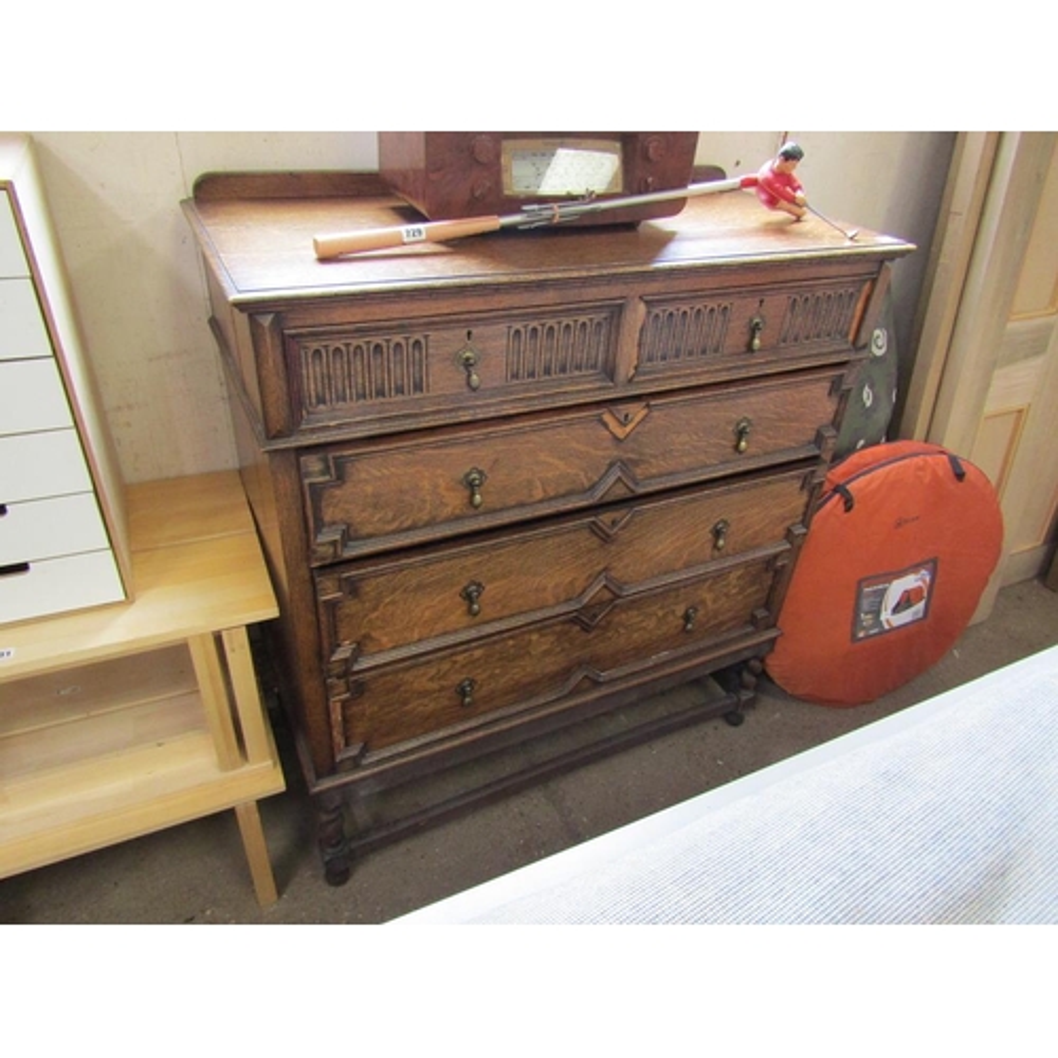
### The round padded case seen at (x=885, y=572): less than 1 m from camera? Answer yes or no.
No

### what depth is the carved drawer front seen at (x=555, y=464) at
Approx. 1.82 m

### Answer this for the image: the point at (x=614, y=750) closer to the camera than the wooden chest of drawers seen at (x=521, y=466)? Answer yes or no.
No

### How much distance separates the camera from the point at (x=754, y=860)?
Approx. 1.28 m

### need distance the wooden chest of drawers seen at (x=521, y=466) to the round padded case seen at (x=885, y=572)
Approx. 1.07 m

### If I'm looking through this camera, how far away is the point at (x=197, y=475)?
Approx. 2.15 m

### Could you check if the point at (x=214, y=796) is closer to the camera than 0.8 m? Answer yes or no.
No

